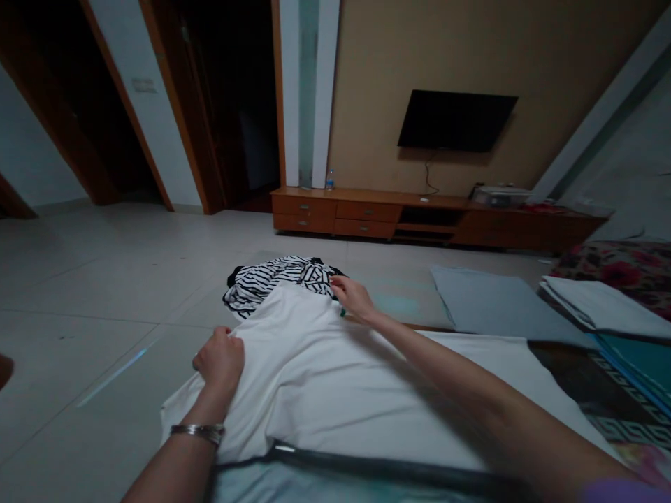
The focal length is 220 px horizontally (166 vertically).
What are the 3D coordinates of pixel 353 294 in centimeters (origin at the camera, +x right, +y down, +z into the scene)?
(3.6, 11.2, 42.2)

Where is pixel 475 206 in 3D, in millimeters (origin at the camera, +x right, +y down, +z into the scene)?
(1162, -497, 1858)

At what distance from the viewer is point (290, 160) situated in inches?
74.86

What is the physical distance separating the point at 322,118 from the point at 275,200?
0.883m

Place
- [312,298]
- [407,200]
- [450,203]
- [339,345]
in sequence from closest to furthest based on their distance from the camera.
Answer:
[339,345] → [312,298] → [407,200] → [450,203]

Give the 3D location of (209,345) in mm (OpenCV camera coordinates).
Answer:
(-215, 213, 358)

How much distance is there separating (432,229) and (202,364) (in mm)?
2026

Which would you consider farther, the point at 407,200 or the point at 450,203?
the point at 450,203

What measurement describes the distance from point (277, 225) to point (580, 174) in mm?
2514

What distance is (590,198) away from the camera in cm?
178.9

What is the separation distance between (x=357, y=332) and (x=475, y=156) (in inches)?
84.91

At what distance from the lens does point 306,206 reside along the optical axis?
183.1cm

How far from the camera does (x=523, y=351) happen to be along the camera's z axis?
0.450 metres

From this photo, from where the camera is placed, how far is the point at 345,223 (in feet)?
5.972

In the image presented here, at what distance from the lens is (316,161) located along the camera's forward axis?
1.923 metres

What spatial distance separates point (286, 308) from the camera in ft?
1.635

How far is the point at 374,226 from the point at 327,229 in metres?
0.403

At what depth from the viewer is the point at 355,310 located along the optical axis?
0.398 metres

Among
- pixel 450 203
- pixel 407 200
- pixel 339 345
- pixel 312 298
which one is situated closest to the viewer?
pixel 339 345

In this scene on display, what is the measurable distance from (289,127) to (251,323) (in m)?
1.974

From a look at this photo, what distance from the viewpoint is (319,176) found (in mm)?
1997

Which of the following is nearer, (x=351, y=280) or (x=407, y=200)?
(x=351, y=280)

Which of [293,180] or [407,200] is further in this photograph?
[293,180]
